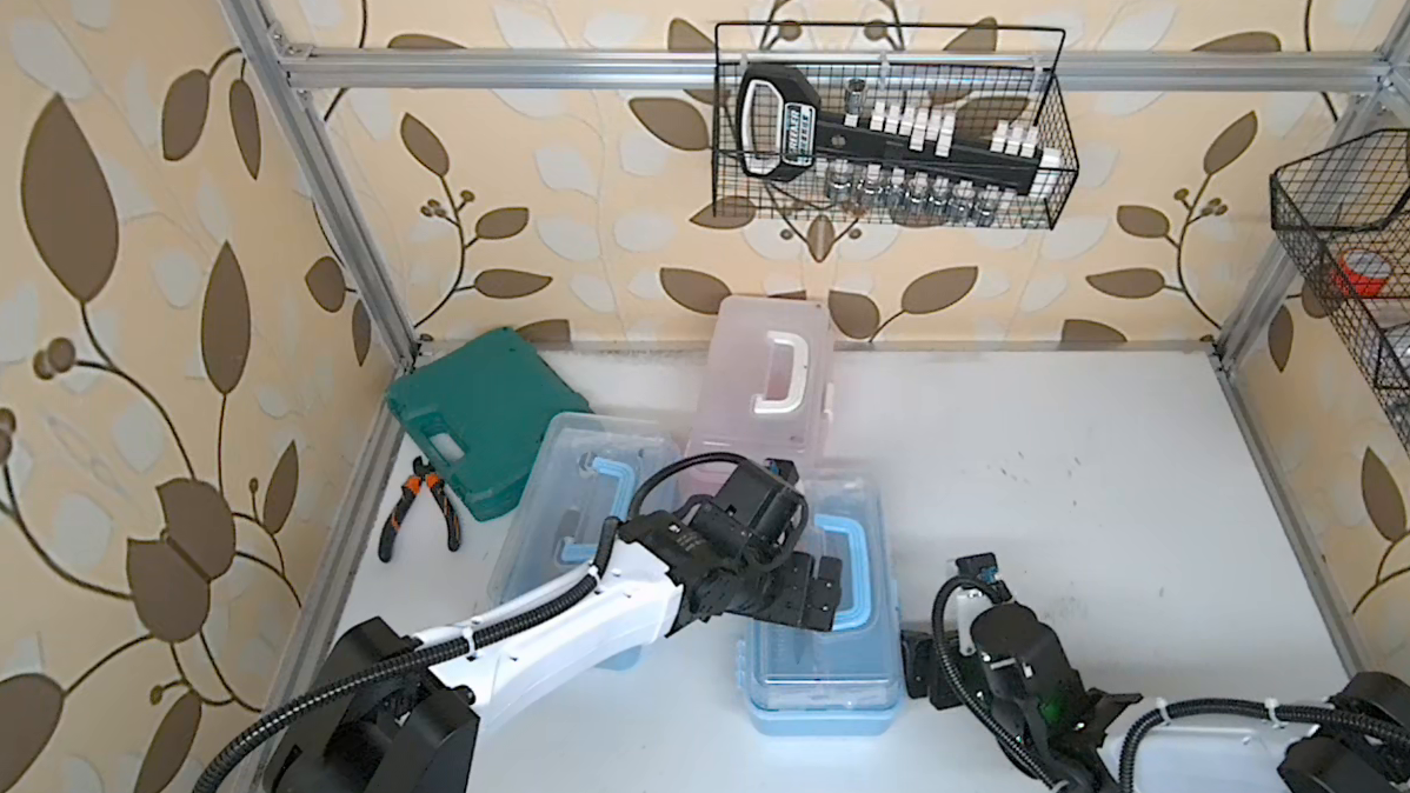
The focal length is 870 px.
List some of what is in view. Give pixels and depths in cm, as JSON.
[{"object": "red tape roll", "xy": [1361, 272], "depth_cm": 82.0}, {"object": "green plastic tool case", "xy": [496, 398], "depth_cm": 111.2}]
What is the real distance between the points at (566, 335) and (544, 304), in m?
0.071
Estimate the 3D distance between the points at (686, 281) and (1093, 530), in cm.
61.4
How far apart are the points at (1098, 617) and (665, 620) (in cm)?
58.3
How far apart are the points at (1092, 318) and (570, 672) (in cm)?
94.5
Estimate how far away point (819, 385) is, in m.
1.043
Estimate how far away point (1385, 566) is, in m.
0.968
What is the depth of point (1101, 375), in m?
1.203
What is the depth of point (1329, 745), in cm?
47.3
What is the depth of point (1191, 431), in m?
1.135
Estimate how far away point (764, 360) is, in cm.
105.1
